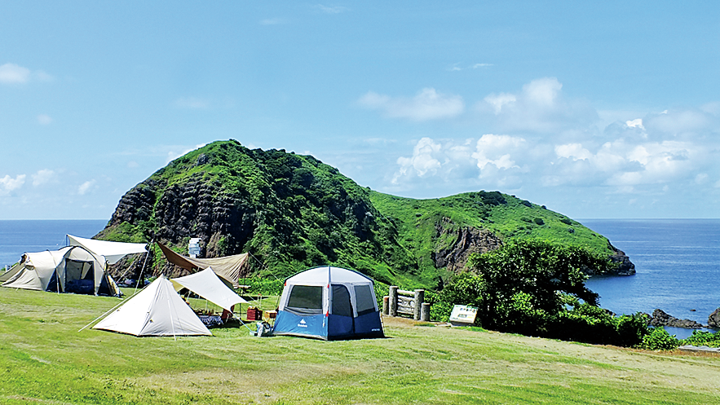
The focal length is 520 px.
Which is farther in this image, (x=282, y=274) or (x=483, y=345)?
(x=282, y=274)

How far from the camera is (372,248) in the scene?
255 ft

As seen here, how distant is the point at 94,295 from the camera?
1141 inches

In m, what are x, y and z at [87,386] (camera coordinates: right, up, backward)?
(-5.34, -3.61, -10.11)

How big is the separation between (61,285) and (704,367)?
98.6 ft

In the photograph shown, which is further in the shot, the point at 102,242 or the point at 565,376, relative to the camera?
the point at 102,242

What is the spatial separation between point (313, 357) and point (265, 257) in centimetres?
3884

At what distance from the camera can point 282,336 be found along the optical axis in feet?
60.3

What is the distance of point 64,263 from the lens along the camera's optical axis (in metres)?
28.8

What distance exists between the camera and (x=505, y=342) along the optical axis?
1933 centimetres

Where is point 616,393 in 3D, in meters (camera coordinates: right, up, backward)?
(6.12, -4.56, -12.34)

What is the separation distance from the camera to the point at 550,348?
1875 cm

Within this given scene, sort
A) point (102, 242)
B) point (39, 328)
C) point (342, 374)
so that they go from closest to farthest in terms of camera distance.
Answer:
1. point (342, 374)
2. point (39, 328)
3. point (102, 242)

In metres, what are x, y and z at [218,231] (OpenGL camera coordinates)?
(-15.27, -3.07, -55.53)

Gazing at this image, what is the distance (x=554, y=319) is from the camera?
73.0ft

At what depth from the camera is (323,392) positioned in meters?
11.1

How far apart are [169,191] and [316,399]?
5328cm

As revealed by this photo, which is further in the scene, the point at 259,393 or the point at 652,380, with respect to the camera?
the point at 652,380

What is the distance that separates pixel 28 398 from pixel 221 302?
11.5 metres

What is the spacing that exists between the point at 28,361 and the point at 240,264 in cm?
2092

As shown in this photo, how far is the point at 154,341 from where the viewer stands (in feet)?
51.9

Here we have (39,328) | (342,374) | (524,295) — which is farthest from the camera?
(524,295)

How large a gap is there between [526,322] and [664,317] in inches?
1822
